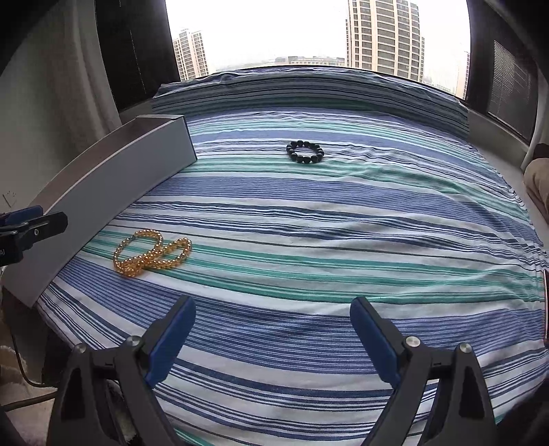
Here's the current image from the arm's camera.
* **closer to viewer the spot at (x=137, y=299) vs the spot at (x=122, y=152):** The spot at (x=137, y=299).
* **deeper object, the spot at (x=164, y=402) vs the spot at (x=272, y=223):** The spot at (x=272, y=223).
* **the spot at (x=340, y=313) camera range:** 6.6 inches.
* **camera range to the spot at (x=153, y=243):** 9.7 inches.
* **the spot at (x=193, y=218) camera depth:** 10.5 inches.
